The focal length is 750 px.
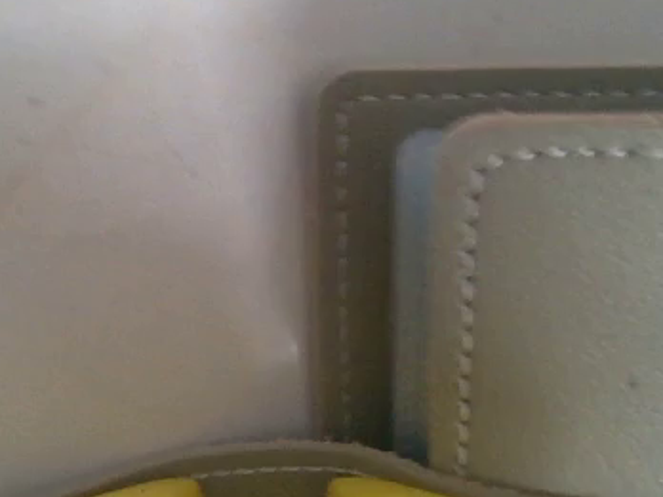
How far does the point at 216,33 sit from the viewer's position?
0.262 ft

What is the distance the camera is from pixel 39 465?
0.08m

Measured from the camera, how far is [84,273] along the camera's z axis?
0.259 ft

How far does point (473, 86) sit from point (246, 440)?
0.165ft

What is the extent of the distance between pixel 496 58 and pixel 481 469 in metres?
0.05

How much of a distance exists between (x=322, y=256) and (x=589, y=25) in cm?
4.9

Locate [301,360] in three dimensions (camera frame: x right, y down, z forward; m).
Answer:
(-0.004, 0.014, 0.094)

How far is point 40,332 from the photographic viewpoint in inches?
3.08

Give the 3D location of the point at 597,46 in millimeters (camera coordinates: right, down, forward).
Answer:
(35, -27, 104)

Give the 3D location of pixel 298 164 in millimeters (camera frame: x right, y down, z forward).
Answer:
(-4, -10, 88)

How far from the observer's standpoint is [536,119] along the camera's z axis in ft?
0.24

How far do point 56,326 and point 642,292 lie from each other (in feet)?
0.20

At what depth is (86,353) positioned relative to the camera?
0.08 metres

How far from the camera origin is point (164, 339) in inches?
3.34

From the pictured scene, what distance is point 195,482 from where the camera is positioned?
8.6cm

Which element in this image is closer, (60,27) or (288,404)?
(60,27)

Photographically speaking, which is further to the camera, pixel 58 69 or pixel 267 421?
pixel 267 421

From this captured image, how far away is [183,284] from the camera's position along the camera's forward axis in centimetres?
8.5

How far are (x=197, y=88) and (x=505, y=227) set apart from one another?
0.04 meters
